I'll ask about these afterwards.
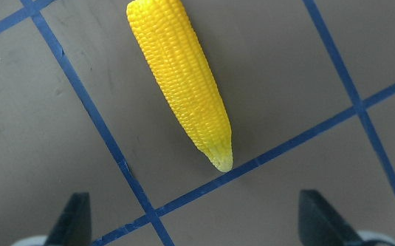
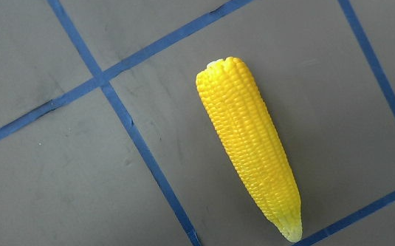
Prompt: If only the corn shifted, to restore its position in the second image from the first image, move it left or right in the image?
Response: right

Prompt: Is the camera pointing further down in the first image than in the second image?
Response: yes

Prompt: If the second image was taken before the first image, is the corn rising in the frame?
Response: yes

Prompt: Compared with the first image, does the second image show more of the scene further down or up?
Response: up

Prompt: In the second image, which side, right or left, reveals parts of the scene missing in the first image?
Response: left

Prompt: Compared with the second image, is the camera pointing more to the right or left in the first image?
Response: right

